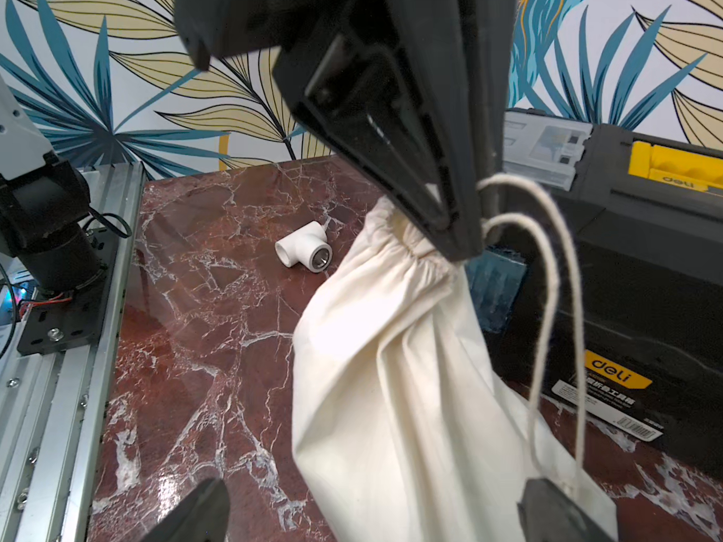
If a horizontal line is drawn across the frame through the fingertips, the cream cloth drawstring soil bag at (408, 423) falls above it.
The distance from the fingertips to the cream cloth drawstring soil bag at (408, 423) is 34 mm.
